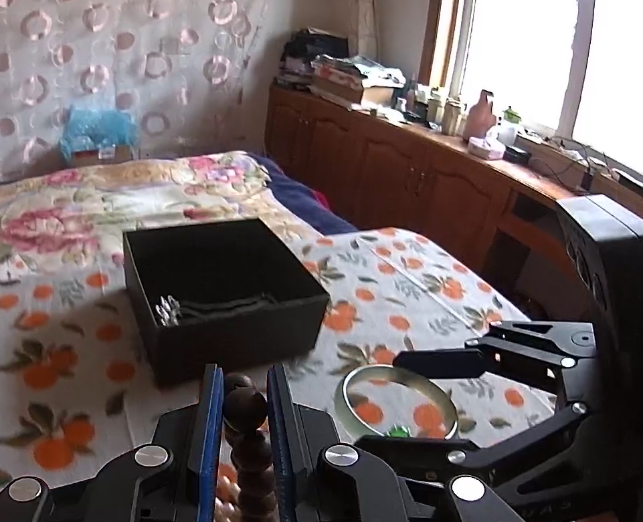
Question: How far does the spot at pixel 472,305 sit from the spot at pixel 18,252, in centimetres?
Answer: 94 centimeters.

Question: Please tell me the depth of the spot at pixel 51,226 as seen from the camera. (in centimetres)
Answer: 92 centimeters.

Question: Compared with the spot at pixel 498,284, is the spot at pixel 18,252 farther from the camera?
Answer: No.

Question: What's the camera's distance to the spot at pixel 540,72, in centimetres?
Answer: 157 centimeters.

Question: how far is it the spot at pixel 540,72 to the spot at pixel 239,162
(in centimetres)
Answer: 144 centimeters.

